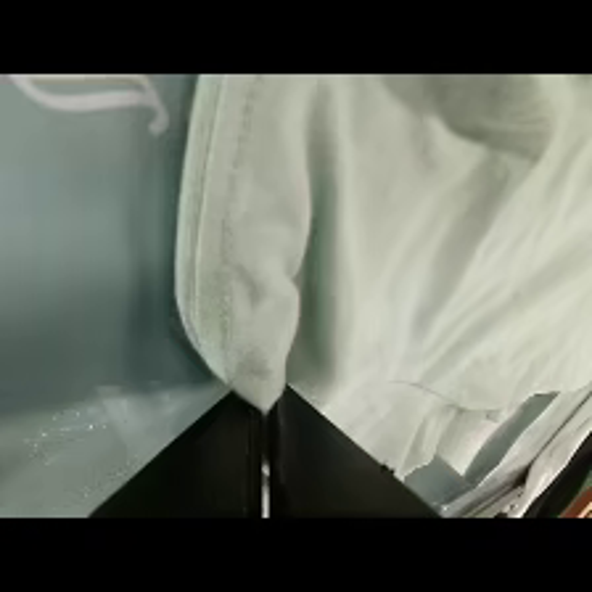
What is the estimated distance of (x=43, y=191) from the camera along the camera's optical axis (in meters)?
0.108

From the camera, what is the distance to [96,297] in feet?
0.424

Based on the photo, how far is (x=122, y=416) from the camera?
0.156 meters

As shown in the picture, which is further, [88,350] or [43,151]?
[88,350]

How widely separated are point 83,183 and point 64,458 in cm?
7.2

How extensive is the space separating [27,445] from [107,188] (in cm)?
6.3

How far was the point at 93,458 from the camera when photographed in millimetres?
158

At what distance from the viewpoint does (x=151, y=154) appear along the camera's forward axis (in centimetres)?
11.8

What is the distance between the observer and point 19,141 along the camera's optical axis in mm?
101

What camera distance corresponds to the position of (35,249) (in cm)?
11.4

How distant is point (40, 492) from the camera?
153 millimetres

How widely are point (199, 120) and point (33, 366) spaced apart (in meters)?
0.060

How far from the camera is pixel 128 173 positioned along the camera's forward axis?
4.61 inches

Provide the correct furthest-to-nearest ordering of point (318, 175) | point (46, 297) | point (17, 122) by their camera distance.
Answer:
point (318, 175)
point (46, 297)
point (17, 122)

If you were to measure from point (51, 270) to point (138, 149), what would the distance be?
28 mm

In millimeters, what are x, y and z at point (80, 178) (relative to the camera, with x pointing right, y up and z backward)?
(-34, 22, -111)

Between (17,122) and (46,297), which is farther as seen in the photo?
(46,297)

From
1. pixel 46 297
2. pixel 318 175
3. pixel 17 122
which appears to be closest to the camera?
pixel 17 122

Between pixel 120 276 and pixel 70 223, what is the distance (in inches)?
0.71

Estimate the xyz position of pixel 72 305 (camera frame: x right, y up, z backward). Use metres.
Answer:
(-0.041, 0.000, -0.127)

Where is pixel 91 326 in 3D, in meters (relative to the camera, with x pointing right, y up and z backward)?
(-0.039, -0.004, -0.133)

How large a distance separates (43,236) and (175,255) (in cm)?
3.1

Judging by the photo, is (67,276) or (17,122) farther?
(67,276)
